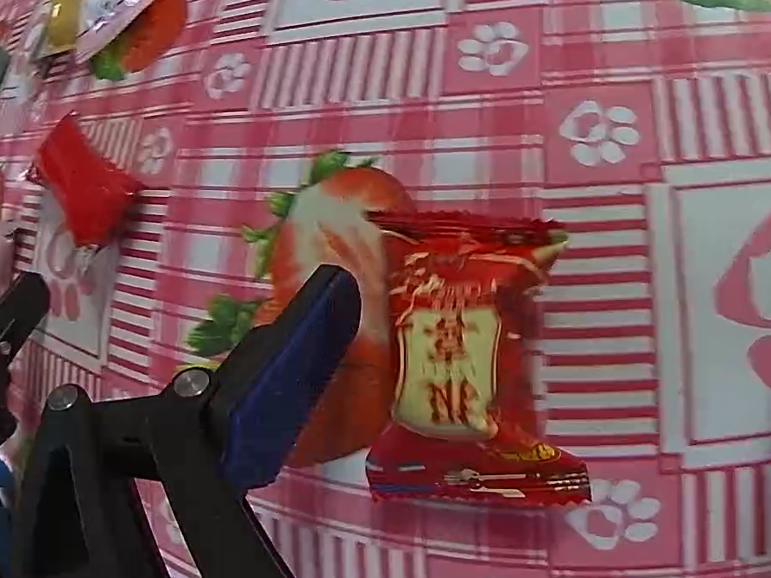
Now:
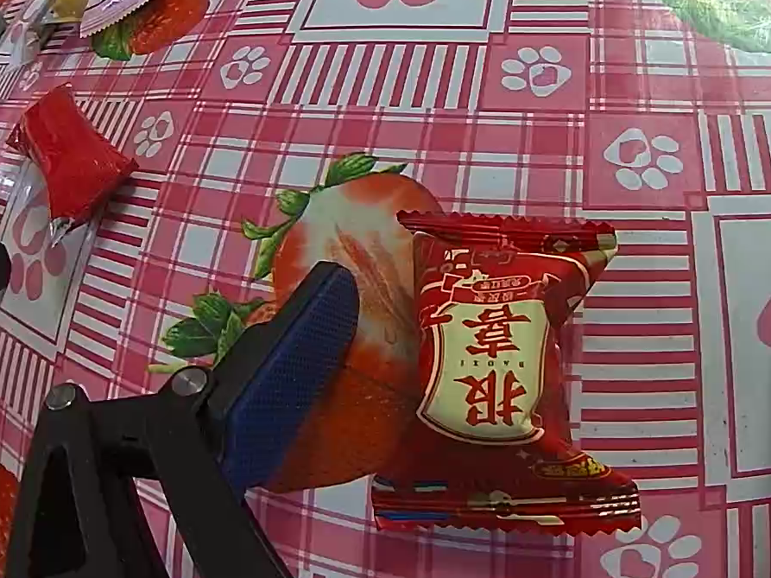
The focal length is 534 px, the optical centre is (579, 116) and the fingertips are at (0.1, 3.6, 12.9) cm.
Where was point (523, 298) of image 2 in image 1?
[473, 306]
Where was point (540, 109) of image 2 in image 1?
[498, 89]
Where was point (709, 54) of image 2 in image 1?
[667, 14]
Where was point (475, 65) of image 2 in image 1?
[435, 49]
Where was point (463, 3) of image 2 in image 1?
out of view
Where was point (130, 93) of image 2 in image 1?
[130, 112]
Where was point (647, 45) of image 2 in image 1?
[604, 10]
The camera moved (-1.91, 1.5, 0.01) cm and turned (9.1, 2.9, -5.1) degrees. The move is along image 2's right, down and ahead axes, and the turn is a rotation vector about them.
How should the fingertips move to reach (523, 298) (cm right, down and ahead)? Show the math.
Match in image 1: (473, 306)
Lens distortion: small
Without the rotation = (473, 306) rotated by (-9.1, -2.9, 5.1) degrees = (414, 399)
Disparity in x = 414 - 523 = -109 px
Pixels from centre = 414 - 579 = -165 px
Depth = (focal length * move right - pixels from centre * move ahead) / disparity = (534 * (-1.91) - (-165) * 0.01) / (-109) = (-1019.94 - (-1.65)) / (-109) = -1018.29 / (-109) = 9.3 cm
Right of the camera = (x - centre x) * depth / focal length = (523 - 579) * 9.3 / 534 = -1.0 cm
Down from the camera = (y - centre y) * depth / focal length = (298 - 116) * 9.3 / 534 = 3.2 cm
Offset = (right, down, depth) - fingertips = (-1.0, 3.2, 9.3) - (0.1, 3.6, 12.9) = (-1.1, -0.4, -3.6) cm
Between the fingers? maybe
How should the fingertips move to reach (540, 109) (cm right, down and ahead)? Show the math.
Match in image 1: (498, 89)
Lens distortion: small
Without the rotation = (498, 89) rotated by (-9.1, -2.9, 5.1) degrees = (469, 166)
Disparity in x = 469 - 540 = -71 px
Pixels from centre = 469 - 579 = -110 px
Depth = (focal length * move right - pixels from centre * move ahead) / disparity = (534 * (-1.91) - (-110) * 0.01) / (-71) = (-1019.94 - (-1.1)) / (-71) = -1018.84 / (-71) = 14.3 cm
Right of the camera = (x - centre x) * depth / focal length = (540 - 579) * 14.3 / 534 = -1.0 cm
Down from the camera = (y - centre y) * depth / focal length = (109 - 116) * 14.3 / 534 = -0.2 cm
Offset = (right, down, depth) - fingertips = (-1.0, -0.2, 14.3) - (0.1, 3.6, 12.9) = (-1.1, -3.8, 1.4) cm
Between the fingers? no
